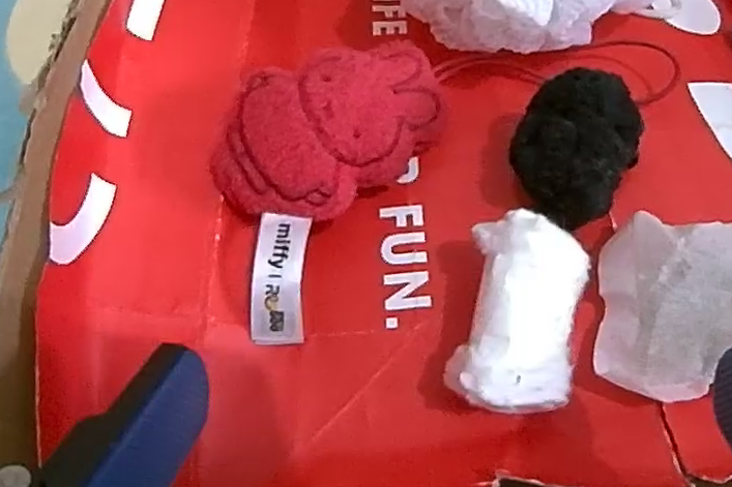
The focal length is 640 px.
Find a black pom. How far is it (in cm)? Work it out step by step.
Location: (575, 146)
Edge pixels: (524, 115), (624, 170)
Size in the image = sqrt((624 - 524)^2 + (170 - 115)^2) = 114 px
Real size: about 3.2 cm
Distance = focal length * real size / size in the image = 640 * 3.2 / 114 = 18.0 cm
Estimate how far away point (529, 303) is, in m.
0.151
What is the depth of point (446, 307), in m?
0.172
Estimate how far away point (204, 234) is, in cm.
16.3
